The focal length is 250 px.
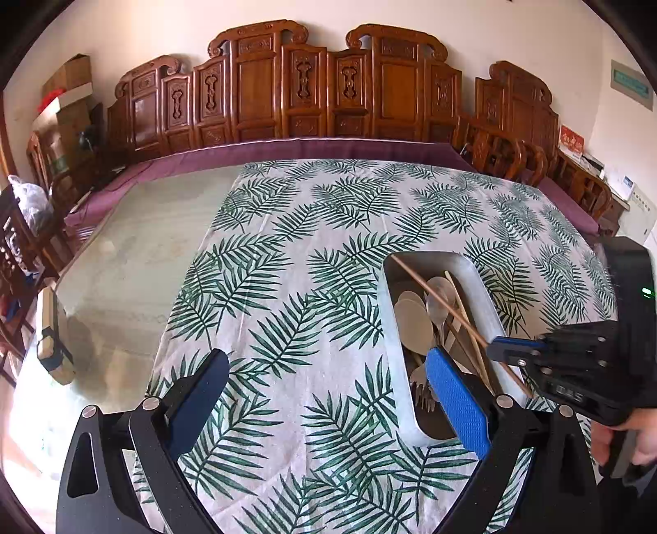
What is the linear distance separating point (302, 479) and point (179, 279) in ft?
1.011

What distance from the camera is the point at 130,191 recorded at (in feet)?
1.841

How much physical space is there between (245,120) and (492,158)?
45.79 inches

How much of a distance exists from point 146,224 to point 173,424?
531 millimetres

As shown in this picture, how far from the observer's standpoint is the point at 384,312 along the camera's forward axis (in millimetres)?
254

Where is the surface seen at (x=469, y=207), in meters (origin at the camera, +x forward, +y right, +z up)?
(0.471, 0.306, 0.157)

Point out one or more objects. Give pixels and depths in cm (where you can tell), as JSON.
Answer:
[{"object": "leaf-print tablecloth", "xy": [329, 214], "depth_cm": 43.0}, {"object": "brown chopstick", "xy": [435, 294], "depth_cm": 26.6}, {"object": "grey metal tray", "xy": [388, 312], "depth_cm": 24.1}, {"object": "small wooden-edged block", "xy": [48, 340]}]

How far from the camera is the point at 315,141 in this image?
1.025 m

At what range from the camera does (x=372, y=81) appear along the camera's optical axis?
93.0 centimetres

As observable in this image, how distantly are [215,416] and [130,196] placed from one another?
0.674m

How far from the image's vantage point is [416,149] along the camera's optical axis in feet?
3.266

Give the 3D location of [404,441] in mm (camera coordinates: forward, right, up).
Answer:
(194, 72, -152)

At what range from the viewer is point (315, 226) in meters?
0.406

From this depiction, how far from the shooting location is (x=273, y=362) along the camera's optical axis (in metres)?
0.252

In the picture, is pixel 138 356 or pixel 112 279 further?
pixel 112 279

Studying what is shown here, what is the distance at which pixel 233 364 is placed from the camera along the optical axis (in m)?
0.245

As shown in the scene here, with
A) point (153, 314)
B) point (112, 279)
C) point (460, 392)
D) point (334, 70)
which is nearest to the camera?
point (460, 392)

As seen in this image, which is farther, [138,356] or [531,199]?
[531,199]
